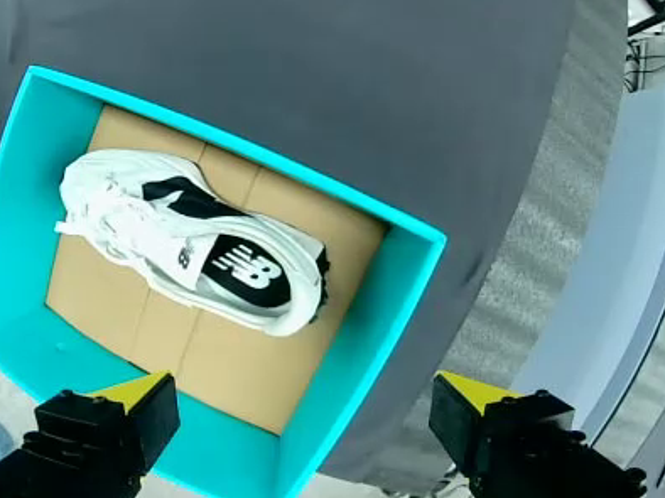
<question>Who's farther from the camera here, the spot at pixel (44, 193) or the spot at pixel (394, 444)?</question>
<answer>I think the spot at pixel (394, 444).</answer>
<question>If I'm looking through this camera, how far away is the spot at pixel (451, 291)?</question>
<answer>It's roughly 385 millimetres from the lens.</answer>
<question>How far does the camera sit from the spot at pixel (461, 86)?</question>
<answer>Estimated at 352 millimetres.</answer>
